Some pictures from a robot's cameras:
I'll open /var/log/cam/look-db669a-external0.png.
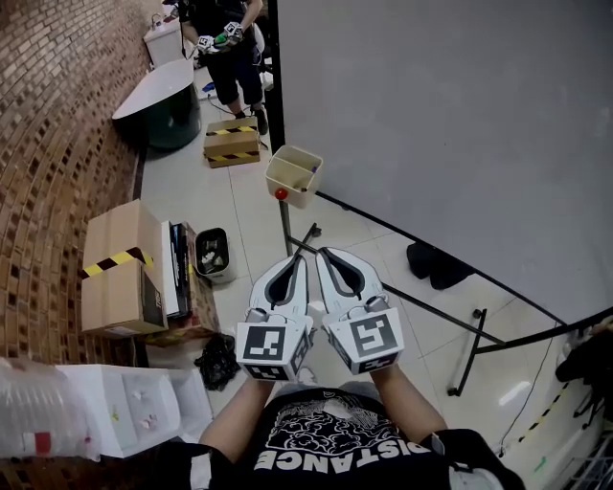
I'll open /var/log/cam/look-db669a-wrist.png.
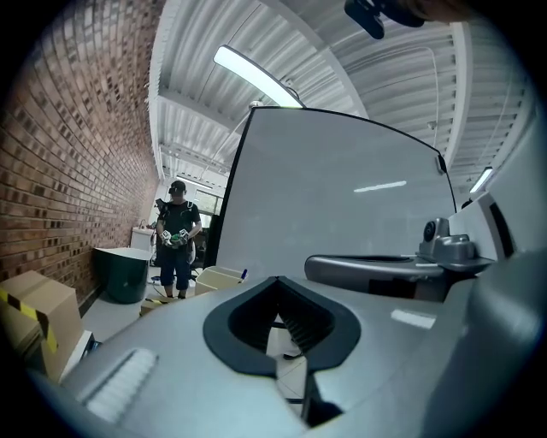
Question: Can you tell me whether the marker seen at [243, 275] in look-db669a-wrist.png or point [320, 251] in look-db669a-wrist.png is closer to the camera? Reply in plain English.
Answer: I'd say the marker seen at [243, 275] in look-db669a-wrist.png.

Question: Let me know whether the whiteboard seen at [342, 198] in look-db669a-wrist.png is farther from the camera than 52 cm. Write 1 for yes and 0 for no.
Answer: 0

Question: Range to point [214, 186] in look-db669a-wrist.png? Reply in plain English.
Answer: About 371.3 cm from the camera.

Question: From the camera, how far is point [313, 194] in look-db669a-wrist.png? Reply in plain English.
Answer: 42.1 cm.

